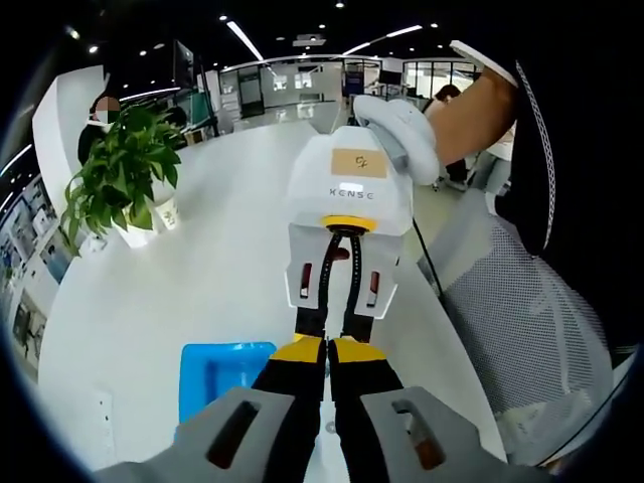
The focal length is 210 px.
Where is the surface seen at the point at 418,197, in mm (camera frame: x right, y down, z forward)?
(889, -428, 1879)

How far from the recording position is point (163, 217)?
0.423m

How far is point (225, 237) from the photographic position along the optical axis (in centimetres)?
41.7

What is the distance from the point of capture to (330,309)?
0.952ft

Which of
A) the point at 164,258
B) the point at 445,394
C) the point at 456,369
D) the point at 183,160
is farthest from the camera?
the point at 183,160

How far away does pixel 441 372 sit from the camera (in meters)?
0.204

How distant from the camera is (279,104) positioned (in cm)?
458.6

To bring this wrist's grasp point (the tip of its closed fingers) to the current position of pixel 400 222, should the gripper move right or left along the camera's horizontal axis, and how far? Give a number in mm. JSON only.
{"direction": "right", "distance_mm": 34}

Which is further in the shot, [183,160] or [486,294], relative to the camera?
[183,160]

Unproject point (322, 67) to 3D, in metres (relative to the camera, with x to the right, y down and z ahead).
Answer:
(-0.083, -4.337, 3.967)

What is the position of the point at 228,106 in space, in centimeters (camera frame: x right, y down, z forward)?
(-259.2, -364.0, 439.0)

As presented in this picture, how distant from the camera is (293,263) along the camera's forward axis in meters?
0.159

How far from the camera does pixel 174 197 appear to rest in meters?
0.434

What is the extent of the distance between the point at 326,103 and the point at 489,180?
15.122 ft

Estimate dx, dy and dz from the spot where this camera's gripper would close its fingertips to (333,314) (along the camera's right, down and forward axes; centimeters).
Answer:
(0.7, 4.2, 16.9)

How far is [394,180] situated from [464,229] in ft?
0.841

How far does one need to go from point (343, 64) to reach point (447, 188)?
4.325m

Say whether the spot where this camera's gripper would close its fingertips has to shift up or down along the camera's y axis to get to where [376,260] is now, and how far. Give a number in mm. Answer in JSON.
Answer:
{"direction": "up", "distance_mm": 46}

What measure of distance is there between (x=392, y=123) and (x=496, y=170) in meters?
1.840

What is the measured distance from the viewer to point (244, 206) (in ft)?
1.650

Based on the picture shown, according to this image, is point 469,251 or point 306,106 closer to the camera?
point 469,251

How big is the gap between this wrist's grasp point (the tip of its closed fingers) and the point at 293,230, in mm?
84

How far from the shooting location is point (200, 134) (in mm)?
2188

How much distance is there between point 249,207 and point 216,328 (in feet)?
1.043

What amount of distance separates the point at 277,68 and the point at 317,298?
5.929 meters

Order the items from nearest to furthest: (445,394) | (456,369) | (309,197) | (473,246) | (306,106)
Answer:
(309,197), (445,394), (456,369), (473,246), (306,106)

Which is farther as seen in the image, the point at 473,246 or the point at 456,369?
the point at 473,246
